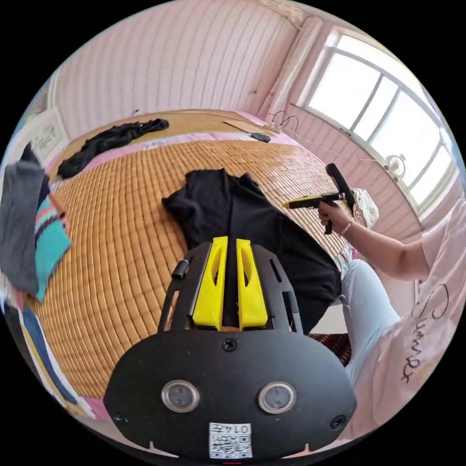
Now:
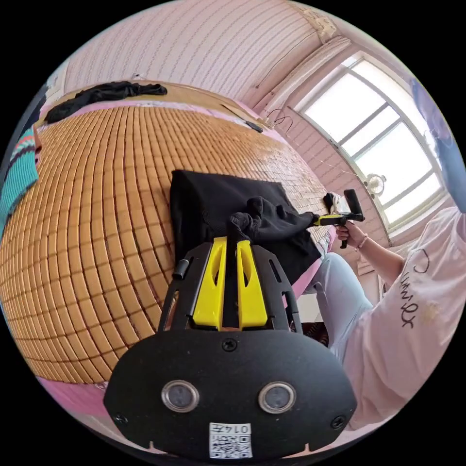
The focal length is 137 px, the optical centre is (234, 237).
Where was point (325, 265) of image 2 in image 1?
[350, 275]
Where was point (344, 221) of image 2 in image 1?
moved
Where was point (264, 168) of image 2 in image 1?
[274, 185]
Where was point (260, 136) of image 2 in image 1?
[268, 146]
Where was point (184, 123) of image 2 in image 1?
[189, 159]
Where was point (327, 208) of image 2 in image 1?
[350, 208]
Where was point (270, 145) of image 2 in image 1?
[279, 154]
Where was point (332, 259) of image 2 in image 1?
[357, 268]
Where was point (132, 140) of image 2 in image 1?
[144, 192]
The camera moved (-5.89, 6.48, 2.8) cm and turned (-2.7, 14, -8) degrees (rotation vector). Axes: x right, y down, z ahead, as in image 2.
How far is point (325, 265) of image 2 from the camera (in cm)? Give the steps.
Same point in image 1: (350, 275)
Lens distortion: too large to triangulate
Depth: about 48.7 cm
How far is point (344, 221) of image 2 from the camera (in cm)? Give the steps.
Same point in image 1: it moved, so can't triangulate
Depth: about 35.6 cm
